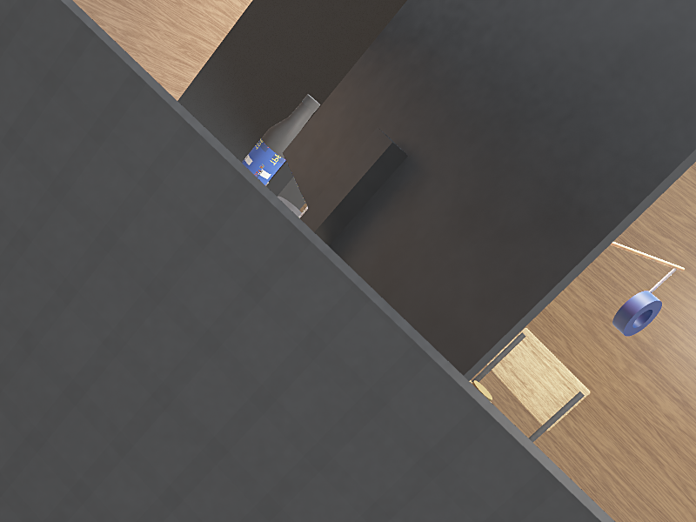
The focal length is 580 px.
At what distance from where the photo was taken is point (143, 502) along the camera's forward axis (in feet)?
1.13

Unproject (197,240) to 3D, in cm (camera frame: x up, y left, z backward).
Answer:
(1.1, 8.4, -32.5)

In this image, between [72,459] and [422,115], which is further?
[422,115]

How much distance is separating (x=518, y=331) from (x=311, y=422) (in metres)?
0.17

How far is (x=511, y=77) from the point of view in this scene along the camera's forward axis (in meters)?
0.56

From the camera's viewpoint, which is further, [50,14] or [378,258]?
[378,258]

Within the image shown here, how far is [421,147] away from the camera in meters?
0.62

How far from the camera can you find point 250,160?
1066mm

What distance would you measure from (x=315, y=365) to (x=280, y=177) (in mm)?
1868

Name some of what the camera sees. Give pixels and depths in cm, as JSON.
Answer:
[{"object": "monitor", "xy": [497, 155], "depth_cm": 51.7}, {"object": "bottle", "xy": [278, 141], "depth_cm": 104.9}]

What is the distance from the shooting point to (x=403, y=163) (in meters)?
0.64

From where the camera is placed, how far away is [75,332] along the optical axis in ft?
1.15

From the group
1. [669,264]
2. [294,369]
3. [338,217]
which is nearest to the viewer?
[294,369]

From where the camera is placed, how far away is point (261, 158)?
1058mm

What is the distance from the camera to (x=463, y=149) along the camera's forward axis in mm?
562

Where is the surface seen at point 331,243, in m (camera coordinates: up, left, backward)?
(0.020, 0.018, -0.663)

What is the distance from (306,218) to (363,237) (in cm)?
9.4

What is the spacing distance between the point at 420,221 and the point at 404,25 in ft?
1.35
